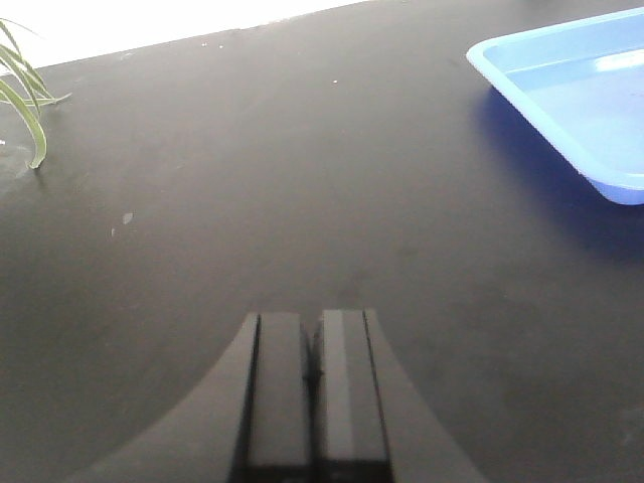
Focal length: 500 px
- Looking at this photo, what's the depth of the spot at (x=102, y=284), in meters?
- ~0.343 m
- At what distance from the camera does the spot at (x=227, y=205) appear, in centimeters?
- ~39.2 cm
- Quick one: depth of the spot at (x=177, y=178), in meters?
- ~0.442 m
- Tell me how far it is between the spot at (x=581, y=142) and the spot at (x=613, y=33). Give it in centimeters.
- ~17.6 cm
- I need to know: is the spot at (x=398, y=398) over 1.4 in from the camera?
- yes
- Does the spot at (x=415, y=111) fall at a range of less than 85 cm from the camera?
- yes
